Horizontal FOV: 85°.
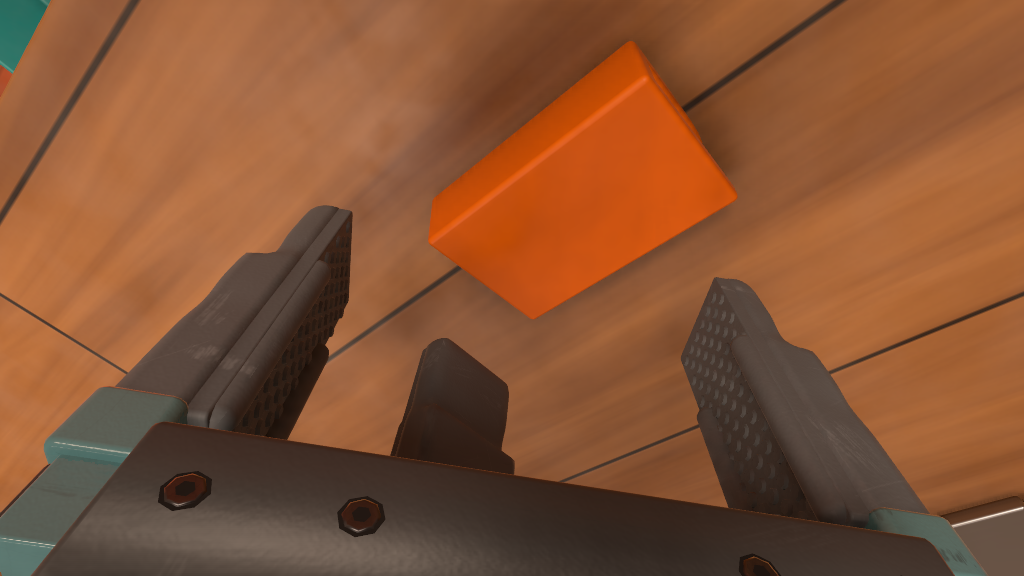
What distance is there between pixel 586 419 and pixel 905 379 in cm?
14.1

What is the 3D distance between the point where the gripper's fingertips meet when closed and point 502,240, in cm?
4.6

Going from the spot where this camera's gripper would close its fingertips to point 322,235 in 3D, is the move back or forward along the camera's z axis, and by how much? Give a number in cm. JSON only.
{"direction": "back", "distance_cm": 2.5}

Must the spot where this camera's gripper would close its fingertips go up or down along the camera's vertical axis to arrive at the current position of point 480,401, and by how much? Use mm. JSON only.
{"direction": "down", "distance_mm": 31}

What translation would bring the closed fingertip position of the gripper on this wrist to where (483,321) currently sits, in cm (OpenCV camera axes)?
(-1.7, 1.5, 9.7)

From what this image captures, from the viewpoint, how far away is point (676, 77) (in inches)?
7.07

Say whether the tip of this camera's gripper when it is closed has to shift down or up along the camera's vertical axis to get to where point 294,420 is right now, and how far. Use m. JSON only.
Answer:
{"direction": "down", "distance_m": 0.026}

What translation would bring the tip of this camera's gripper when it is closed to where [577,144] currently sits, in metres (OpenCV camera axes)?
(0.016, -0.043, 0.016)

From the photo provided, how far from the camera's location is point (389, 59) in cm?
18.5

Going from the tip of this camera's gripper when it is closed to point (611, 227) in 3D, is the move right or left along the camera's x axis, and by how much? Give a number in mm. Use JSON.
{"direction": "right", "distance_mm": 30}

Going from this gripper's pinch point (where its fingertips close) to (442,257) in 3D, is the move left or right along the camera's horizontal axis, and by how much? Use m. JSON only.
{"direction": "left", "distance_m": 0.033}

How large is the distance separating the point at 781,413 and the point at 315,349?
98 millimetres

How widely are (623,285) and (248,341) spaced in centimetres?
16.4

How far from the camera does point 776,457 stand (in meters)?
0.106

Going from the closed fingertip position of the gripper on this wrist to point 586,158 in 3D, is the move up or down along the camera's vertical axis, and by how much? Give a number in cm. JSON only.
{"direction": "up", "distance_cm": 4.0}

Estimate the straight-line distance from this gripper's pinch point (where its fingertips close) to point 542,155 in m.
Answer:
0.045

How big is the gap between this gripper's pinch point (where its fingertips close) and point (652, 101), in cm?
6.4

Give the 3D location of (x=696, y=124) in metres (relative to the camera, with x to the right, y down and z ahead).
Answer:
(0.061, -0.054, 0.188)

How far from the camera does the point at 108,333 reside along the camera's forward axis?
0.280 m

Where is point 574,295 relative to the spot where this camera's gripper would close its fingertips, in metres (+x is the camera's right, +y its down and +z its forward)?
(0.020, 0.003, 0.064)
